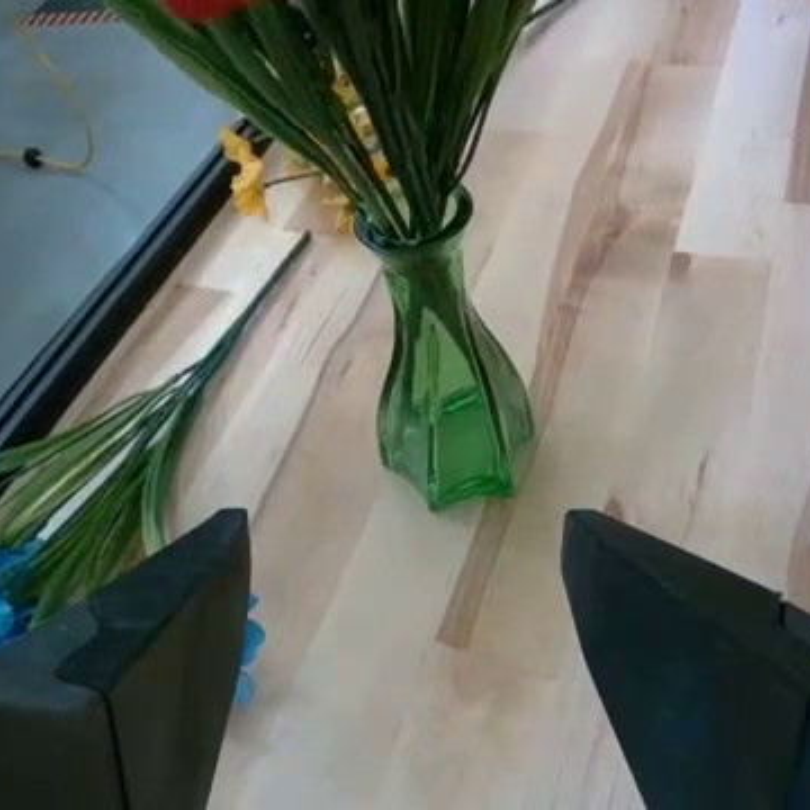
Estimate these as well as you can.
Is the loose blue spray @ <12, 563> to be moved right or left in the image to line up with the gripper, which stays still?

right

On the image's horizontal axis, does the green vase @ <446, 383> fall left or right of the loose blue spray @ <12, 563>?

right

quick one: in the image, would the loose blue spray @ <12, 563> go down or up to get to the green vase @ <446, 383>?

up

